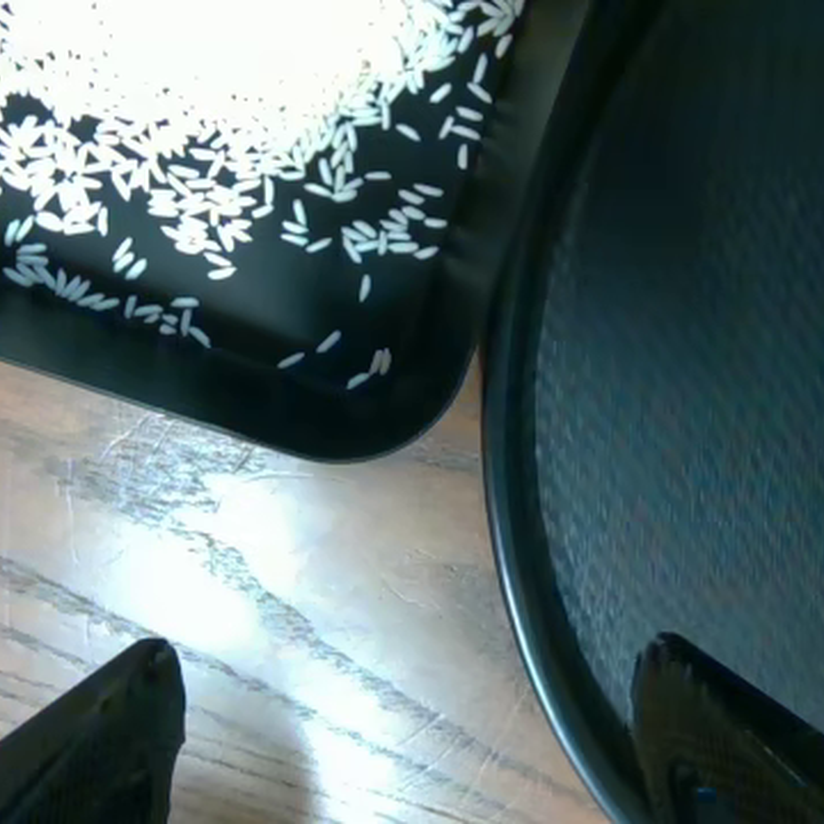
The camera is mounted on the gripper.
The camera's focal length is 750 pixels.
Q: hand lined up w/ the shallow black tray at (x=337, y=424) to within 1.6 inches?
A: yes
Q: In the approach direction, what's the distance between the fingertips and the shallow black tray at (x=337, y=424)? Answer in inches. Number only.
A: 3.3
